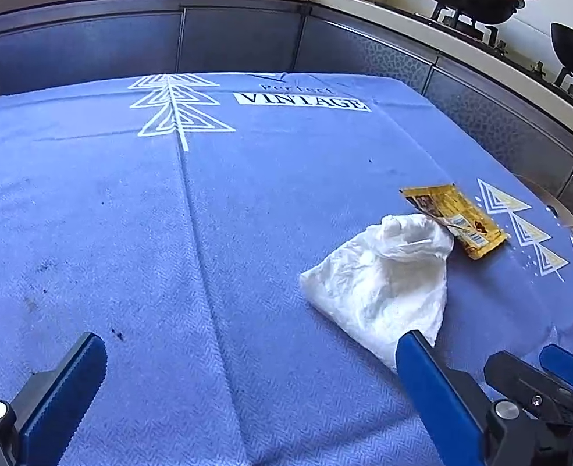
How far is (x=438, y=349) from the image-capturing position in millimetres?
193

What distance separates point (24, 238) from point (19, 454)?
16.9 centimetres

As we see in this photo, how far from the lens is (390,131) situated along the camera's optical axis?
0.391 meters

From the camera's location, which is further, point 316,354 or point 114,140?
point 114,140

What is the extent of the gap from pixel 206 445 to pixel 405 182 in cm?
27.1

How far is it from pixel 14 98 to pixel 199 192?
29.0cm

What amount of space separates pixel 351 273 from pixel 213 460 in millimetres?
133

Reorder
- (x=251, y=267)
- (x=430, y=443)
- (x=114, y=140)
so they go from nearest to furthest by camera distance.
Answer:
(x=430, y=443), (x=251, y=267), (x=114, y=140)

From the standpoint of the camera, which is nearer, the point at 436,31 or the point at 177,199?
the point at 177,199

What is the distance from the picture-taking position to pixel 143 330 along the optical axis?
15.9 centimetres

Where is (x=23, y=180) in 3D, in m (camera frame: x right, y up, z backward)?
(-0.194, 0.040, -0.210)

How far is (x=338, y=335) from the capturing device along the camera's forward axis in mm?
185

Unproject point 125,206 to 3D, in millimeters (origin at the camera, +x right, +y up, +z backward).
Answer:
(-105, 18, -216)

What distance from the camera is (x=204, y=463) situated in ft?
0.403

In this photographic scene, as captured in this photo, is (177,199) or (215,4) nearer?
(177,199)

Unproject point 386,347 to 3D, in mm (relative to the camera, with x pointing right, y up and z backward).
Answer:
(53, -59, -174)

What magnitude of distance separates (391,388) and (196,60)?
75.1 cm

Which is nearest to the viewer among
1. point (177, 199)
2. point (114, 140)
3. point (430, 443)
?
point (430, 443)

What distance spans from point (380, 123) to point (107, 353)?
375 millimetres

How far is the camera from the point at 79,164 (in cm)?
23.6

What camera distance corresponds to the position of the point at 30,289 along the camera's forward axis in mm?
154

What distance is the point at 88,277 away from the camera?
0.562 ft

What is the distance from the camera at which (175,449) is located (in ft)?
0.408
